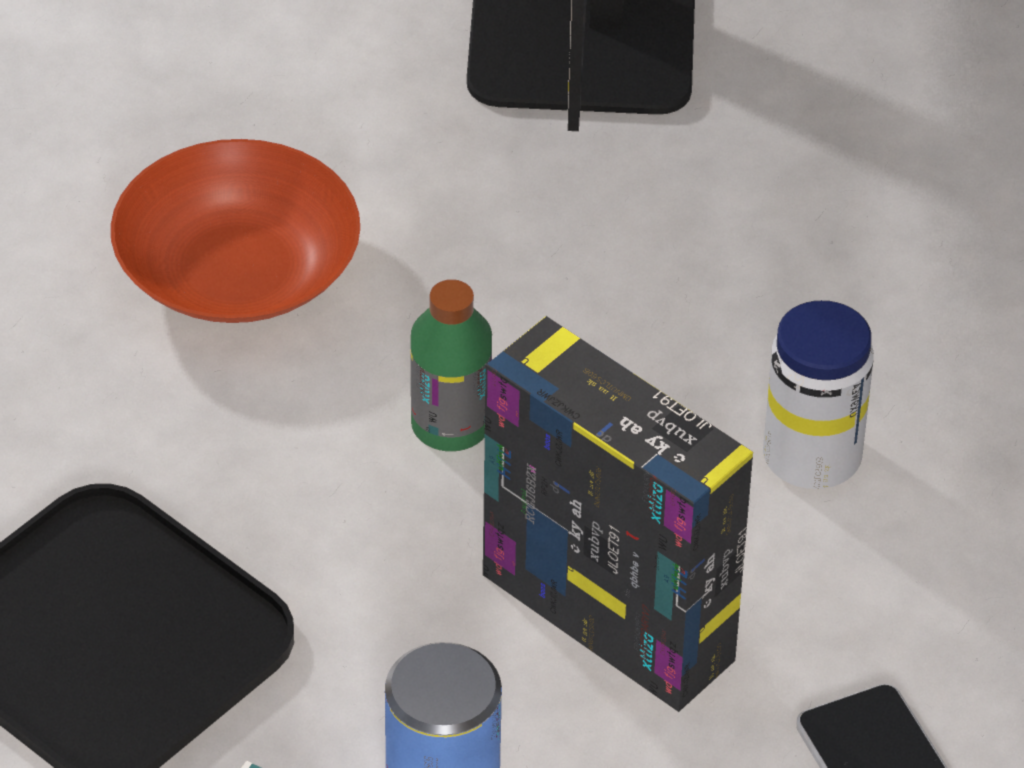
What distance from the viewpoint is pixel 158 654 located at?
112.14 inches

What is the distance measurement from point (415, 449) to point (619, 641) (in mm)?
240

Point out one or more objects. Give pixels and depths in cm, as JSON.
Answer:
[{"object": "bottle", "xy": [449, 369], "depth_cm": 291.4}, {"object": "jar", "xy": [818, 394], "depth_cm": 287.9}]

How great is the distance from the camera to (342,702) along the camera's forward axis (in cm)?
282.7

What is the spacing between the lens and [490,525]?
2.856 m

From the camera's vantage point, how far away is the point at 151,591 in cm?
288.5

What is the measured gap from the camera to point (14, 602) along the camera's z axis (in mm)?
2876

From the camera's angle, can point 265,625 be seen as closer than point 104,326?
Yes

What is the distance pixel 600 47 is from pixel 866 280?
29.9cm

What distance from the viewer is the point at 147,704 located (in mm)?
2820

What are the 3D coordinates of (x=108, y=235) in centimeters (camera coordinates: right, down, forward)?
(-29.4, -10.8, 311.2)

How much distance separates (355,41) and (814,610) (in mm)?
641

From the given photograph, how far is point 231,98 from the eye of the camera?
10.532 feet

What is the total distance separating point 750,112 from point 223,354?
1.506ft

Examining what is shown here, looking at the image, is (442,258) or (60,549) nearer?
(60,549)

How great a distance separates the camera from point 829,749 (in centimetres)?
279.7

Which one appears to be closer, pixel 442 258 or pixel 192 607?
pixel 192 607

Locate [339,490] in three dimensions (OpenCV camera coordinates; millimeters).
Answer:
(-119, 74, 2951)
